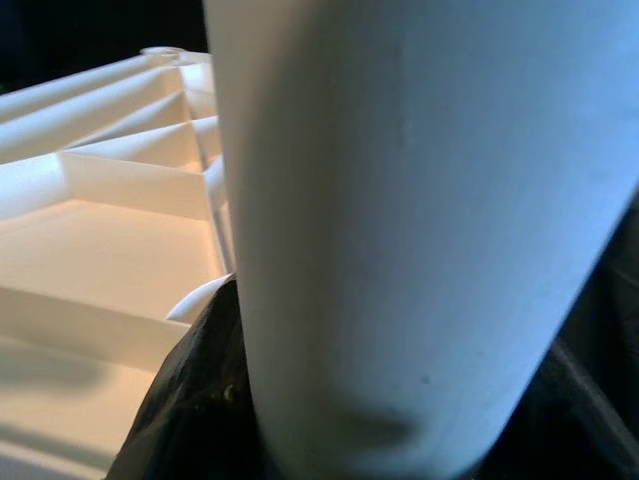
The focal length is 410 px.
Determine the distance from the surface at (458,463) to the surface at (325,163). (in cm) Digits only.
4.6
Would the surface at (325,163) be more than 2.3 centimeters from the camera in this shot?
Yes
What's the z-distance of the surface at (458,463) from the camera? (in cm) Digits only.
5.7
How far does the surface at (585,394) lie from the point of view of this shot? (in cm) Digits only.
5.5
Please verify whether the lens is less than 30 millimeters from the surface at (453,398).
No
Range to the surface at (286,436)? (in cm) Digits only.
5.8
